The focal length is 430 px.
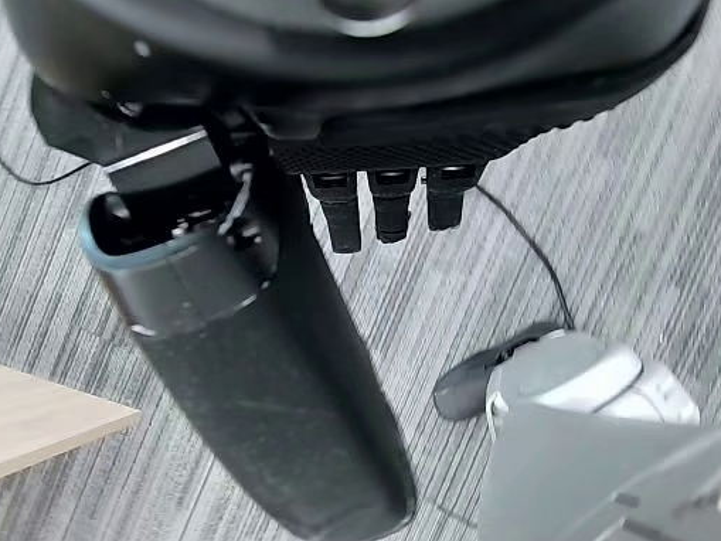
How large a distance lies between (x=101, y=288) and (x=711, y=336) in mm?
882

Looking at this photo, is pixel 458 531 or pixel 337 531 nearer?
pixel 337 531

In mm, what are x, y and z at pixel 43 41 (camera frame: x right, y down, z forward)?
(-37, -27, 49)

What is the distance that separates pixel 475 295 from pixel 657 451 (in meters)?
0.433

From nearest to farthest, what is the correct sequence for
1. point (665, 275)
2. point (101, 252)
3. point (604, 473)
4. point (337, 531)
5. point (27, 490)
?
point (101, 252), point (337, 531), point (604, 473), point (665, 275), point (27, 490)

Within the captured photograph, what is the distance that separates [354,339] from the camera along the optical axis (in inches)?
3.64

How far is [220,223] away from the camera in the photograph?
2.55 inches

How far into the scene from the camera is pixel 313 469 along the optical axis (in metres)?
0.087

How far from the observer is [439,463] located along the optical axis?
0.617 m

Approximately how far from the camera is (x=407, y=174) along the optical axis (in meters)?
0.105

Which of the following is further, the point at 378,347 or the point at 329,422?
the point at 378,347

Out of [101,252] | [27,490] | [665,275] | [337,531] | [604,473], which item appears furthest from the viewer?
[27,490]

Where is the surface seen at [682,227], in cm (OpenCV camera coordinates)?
(41.7, -5.6, 58.1)

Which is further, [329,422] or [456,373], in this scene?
[456,373]

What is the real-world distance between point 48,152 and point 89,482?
54.9cm

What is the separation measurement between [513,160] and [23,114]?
79.3 centimetres

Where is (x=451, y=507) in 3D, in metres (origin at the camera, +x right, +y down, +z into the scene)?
(0.127, 0.335, 0.615)

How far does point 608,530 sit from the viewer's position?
0.530ft

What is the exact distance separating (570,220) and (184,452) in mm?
664

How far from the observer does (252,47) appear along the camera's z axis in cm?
4.8

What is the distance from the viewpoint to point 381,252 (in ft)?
2.070

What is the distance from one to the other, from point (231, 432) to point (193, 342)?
0.069 feet

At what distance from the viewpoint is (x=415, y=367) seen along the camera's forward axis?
622 mm
